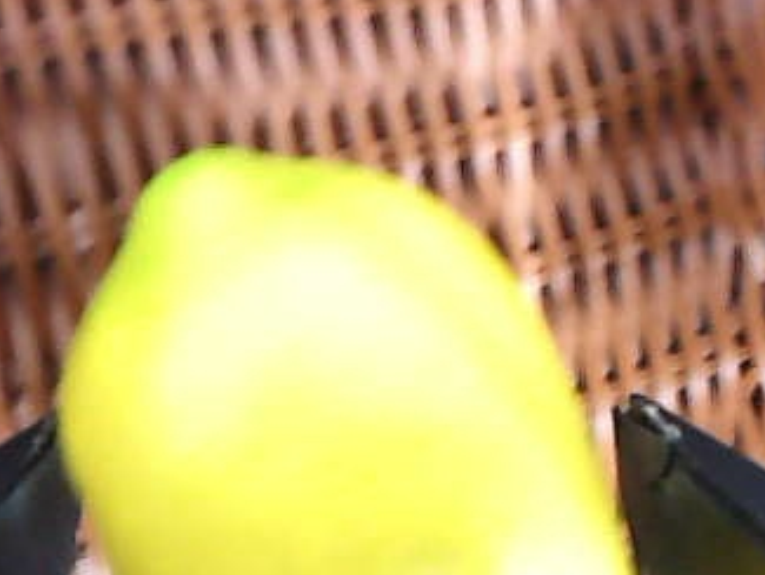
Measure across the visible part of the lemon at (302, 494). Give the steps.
True span ≈ 4.9 cm
Opposite edges: (111, 570), (571, 389)
Span in pixels = √((571 − 111)² + (570 − 389)²) = 494 px
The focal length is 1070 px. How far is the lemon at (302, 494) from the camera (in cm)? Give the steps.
Distance = focal length × true span ÷ span in pixels = 1070 × 4.9 ÷ 494 = 10.6 cm
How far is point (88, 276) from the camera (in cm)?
14.8
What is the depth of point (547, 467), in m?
0.101
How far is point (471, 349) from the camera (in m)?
0.103
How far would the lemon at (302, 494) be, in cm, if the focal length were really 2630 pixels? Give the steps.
Distance = focal length × true span ÷ span in pixels = 2630 × 4.9 ÷ 494 = 26.1 cm
